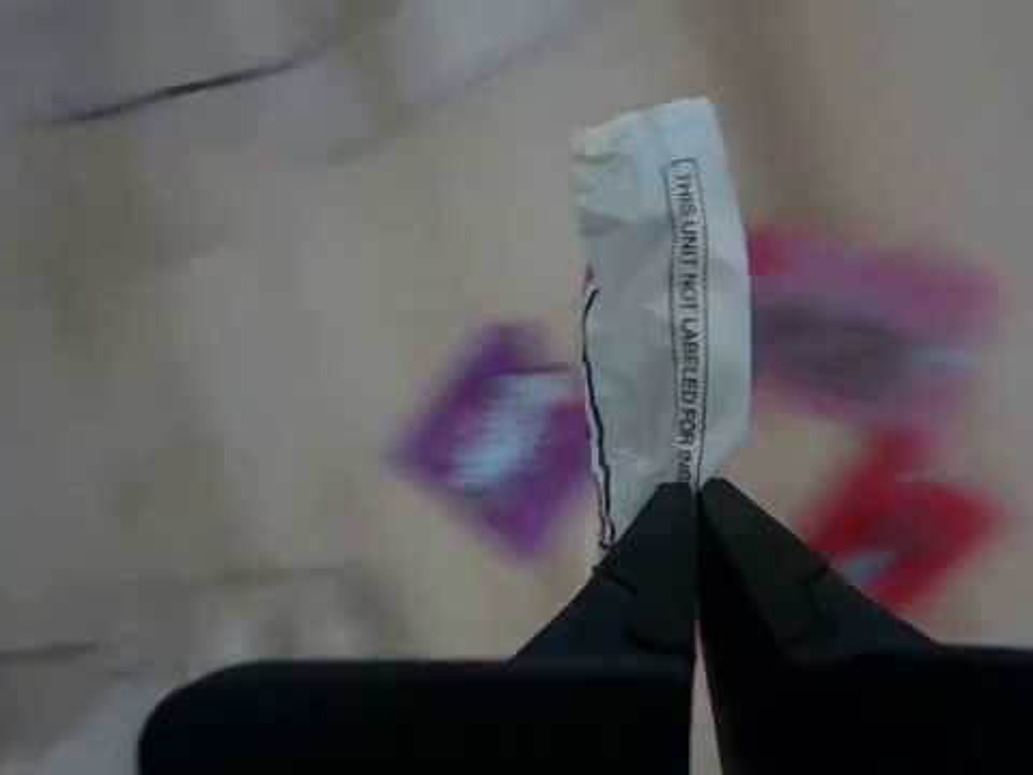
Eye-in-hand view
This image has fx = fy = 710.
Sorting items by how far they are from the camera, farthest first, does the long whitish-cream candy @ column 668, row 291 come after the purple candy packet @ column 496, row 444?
yes
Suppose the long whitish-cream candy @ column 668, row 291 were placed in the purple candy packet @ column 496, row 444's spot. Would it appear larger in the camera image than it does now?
no
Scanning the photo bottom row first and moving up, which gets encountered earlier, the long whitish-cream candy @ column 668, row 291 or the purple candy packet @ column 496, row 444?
the purple candy packet
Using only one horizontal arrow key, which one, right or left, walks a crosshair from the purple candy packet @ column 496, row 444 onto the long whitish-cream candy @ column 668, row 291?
right
